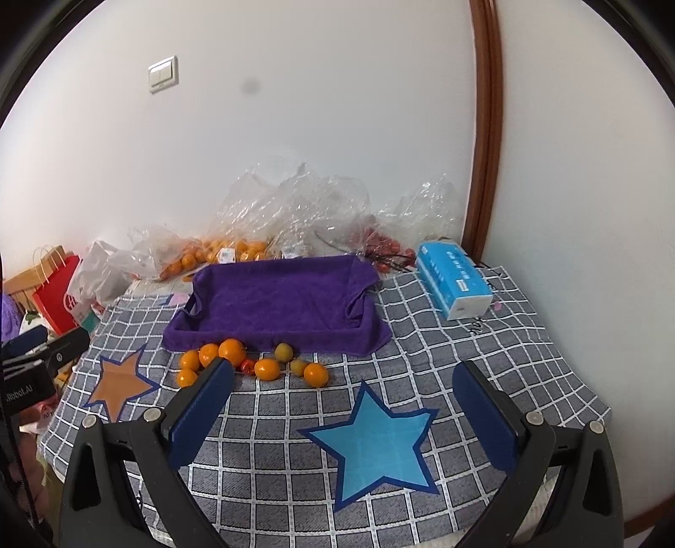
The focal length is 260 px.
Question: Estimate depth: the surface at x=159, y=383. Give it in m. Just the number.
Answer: 0.313

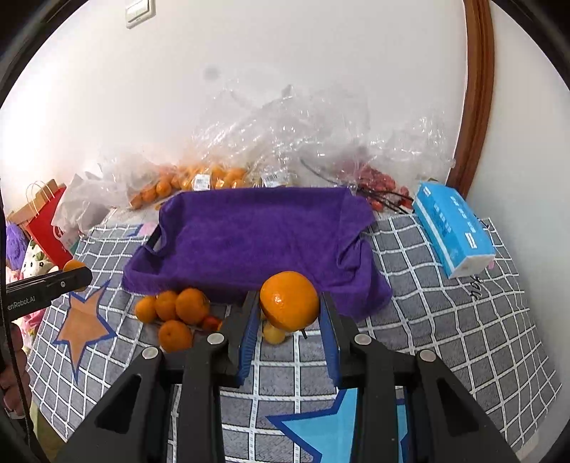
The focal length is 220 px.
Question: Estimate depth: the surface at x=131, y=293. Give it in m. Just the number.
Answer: 0.273

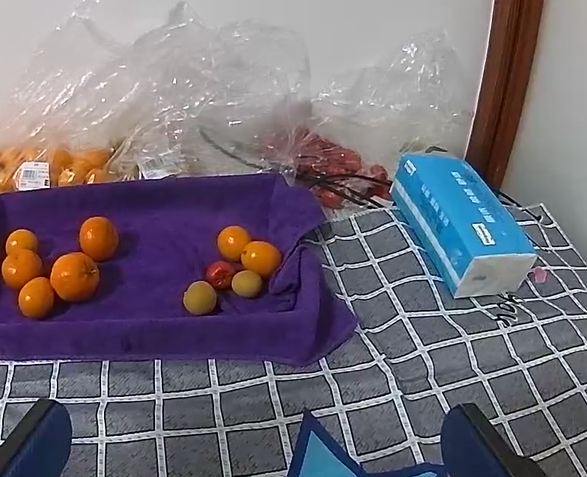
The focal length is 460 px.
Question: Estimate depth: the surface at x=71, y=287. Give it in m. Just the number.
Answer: 0.358

